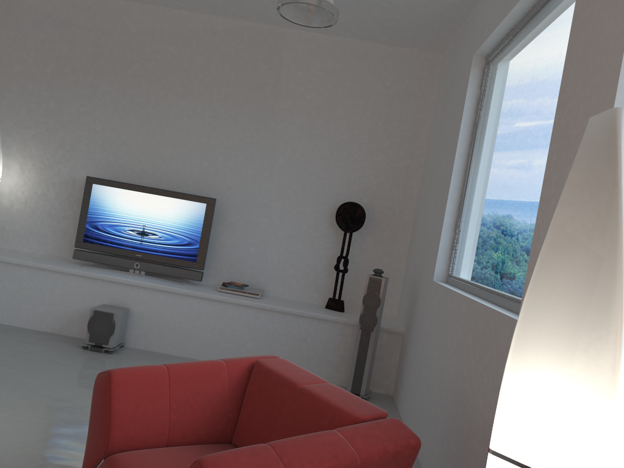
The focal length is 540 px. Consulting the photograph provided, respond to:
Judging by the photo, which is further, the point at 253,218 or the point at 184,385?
the point at 253,218

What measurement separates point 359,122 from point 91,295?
10.6ft

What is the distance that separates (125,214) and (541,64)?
13.7 feet

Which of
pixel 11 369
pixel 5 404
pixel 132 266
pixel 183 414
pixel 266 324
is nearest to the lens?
pixel 183 414

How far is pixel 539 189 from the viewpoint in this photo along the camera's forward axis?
2.75m

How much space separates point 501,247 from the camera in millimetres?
3177

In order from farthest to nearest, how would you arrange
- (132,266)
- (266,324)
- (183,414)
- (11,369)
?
(132,266)
(266,324)
(11,369)
(183,414)

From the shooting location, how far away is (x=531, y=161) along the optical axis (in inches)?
116

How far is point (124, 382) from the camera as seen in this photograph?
7.68 ft

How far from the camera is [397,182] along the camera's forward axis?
5754 mm

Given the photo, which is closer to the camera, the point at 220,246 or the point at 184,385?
the point at 184,385

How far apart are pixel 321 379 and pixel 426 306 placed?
1960mm

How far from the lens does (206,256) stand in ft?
18.5

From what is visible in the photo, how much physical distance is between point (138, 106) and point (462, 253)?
381 centimetres

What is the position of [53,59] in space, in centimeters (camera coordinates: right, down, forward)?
(-279, -189, 583)

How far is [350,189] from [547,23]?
9.67 ft

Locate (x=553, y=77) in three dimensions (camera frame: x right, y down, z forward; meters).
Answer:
(1.26, -0.82, 2.83)

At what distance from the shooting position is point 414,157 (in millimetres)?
5748

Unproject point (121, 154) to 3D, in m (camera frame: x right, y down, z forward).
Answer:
(-2.05, -0.86, 5.82)

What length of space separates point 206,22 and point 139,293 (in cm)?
294

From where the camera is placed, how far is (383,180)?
5758mm

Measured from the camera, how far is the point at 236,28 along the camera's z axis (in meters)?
5.78

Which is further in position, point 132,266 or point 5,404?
point 132,266
